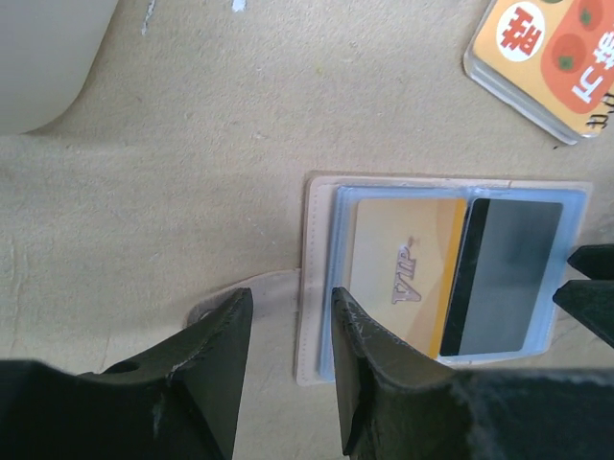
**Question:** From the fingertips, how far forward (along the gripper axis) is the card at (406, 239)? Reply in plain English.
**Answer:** About 0.032 m.

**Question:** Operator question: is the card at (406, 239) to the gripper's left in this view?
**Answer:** No.

